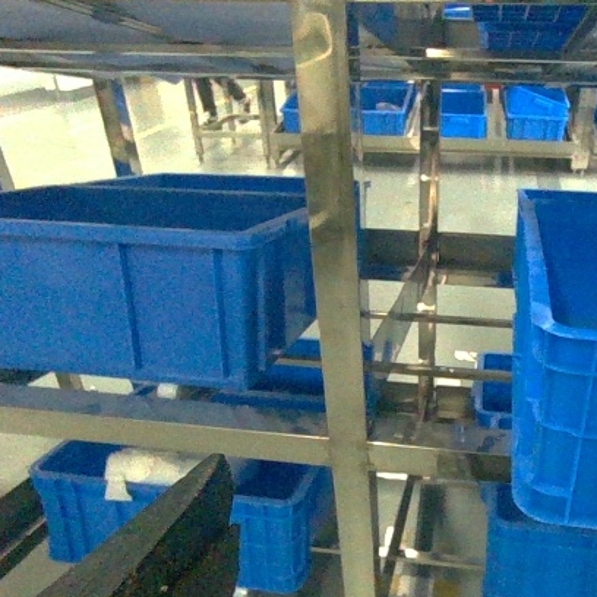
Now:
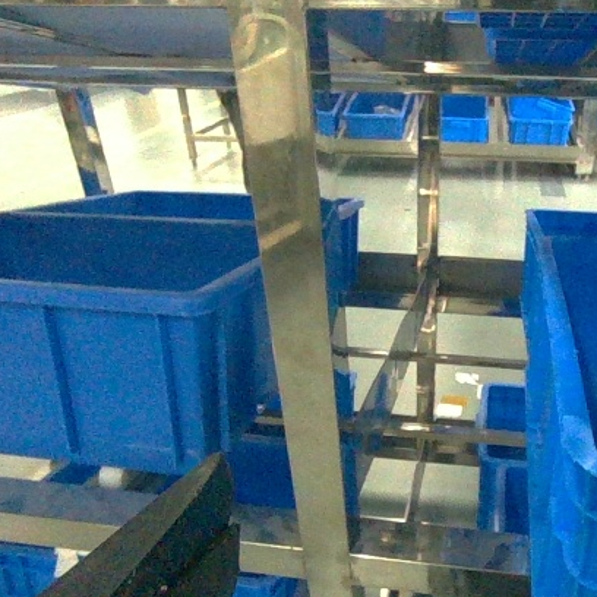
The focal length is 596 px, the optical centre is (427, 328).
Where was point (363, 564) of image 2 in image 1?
[378, 450]
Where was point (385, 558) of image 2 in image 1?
[396, 444]
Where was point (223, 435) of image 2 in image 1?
[260, 360]
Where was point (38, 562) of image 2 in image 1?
[89, 488]
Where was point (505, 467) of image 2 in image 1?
[498, 418]
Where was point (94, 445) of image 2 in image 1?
[155, 363]
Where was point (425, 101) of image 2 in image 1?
[425, 91]
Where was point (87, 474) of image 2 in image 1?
[147, 390]
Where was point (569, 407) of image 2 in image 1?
[536, 298]
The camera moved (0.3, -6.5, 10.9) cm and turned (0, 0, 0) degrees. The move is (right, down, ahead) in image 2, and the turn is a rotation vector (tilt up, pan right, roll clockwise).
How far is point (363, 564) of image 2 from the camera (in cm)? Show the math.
Same point in image 1: (378, 450)
Lens distortion: small
With the camera's turn undone = (378, 450) rotated by (0, 0, 0) degrees = (378, 450)
Disparity in y = 450 - 564 = -114 px
Pixels from centre = 450 - 328 = 122 px
Depth = (focal length · move down - pixels from centre · move ahead) / disparity = (596 · (-6.5) - 122 · 10.9) / (-114) = (-3874 - 1329.8) / (-114) = -5203.8 / (-114) = 45.6 cm
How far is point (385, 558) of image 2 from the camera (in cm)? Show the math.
Same point in image 1: (396, 444)
Lens distortion: small
With the camera's turn undone = (396, 444) rotated by (0, 0, 0) degrees = (396, 444)
Disparity in y = 444 - 558 = -114 px
Pixels from centre = 444 - 328 = 116 px
Depth = (focal length · move down - pixels from centre · move ahead) / disparity = (596 · (-6.5) - 116 · 10.9) / (-114) = (-3874 - 1264.4) / (-114) = -5138.4 / (-114) = 45.1 cm
